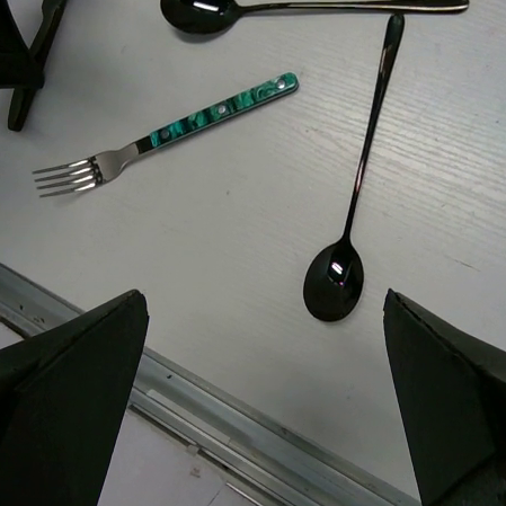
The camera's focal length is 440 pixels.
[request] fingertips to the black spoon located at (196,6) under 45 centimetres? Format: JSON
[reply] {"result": true}
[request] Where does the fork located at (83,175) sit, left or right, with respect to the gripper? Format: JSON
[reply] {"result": "left"}
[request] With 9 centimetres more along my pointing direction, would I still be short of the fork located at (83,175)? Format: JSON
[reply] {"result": true}
